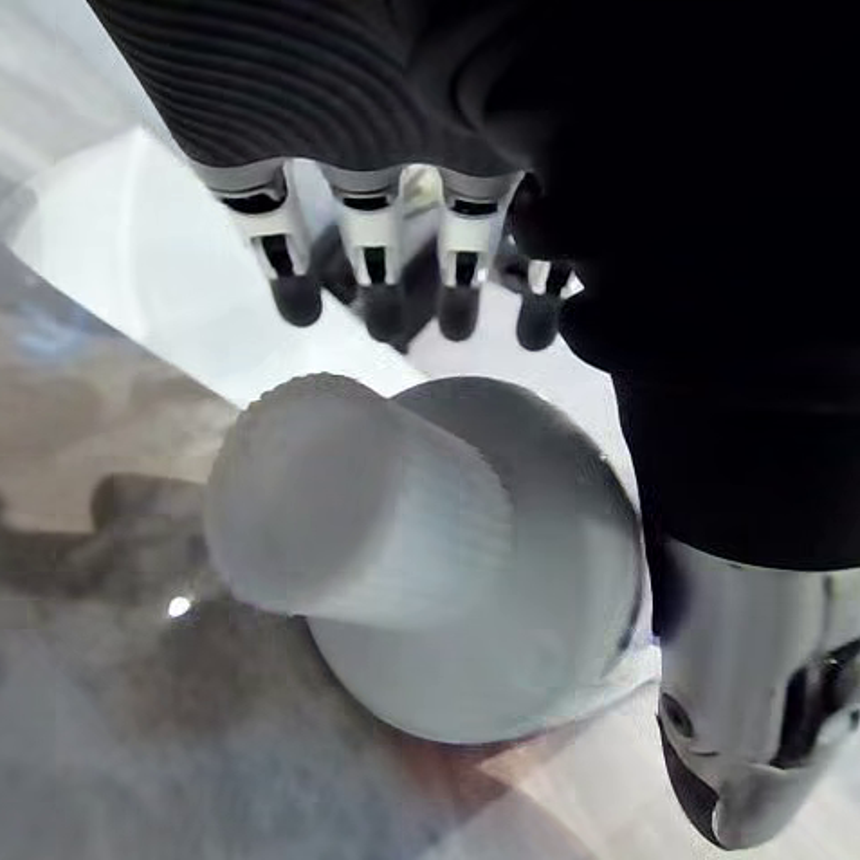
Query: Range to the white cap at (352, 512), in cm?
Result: 5.4 cm.
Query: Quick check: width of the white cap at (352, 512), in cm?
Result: 2.4 cm.
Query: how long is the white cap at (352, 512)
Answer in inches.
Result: 1.4 in.
